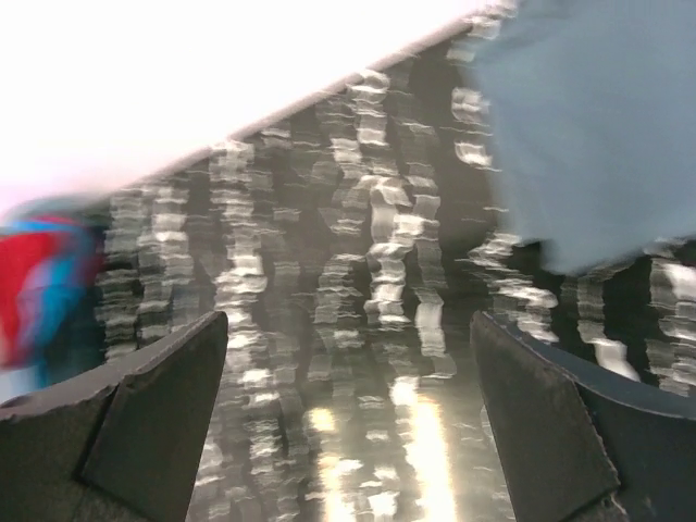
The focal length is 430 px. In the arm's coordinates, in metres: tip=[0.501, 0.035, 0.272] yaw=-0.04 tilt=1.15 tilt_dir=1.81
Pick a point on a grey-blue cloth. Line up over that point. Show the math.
Grey-blue cloth: pixel (588, 81)
Spot straight below the gripper: (509, 336)
Gap right in the image ≈ 0.083 m
Gap up in the image ≈ 0.193 m
Image right, in the arm's axes = (cos(yaw), sin(yaw)) = (cos(-0.04), sin(-0.04)) = (0.999, -0.040)
Image up, in the arm's axes = (-sin(yaw), cos(yaw)) = (0.040, 0.999)
Move = gap right × image right + gap up × image up = 0.083 × (0.999, -0.040) + 0.193 × (0.040, 0.999) = (0.091, 0.189) m
New position = tip + move = (0.501, 0.035) + (0.091, 0.189) = (0.592, 0.224) m
Distance to move = √(0.091² + 0.189²) = 0.210 m
Lined up to begin with (within 0.02 m)? 0.210 ≥ 0.02, so no
